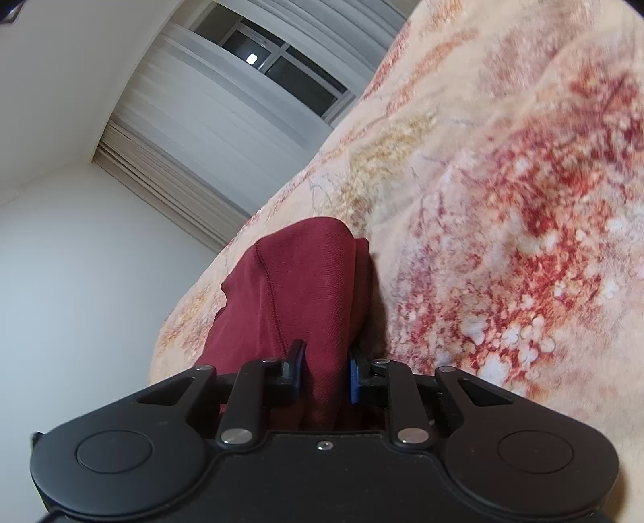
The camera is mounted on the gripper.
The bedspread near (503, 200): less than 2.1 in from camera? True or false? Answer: false
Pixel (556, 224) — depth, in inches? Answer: 3.4 in, roughly.
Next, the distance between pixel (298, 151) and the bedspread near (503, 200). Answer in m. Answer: Close to 2.624 m.
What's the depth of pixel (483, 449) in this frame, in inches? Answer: Maybe 1.9 in.
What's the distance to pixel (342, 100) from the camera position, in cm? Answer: It's 256.9 cm away.
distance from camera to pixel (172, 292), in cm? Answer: Roughly 218.8 cm from the viewpoint.
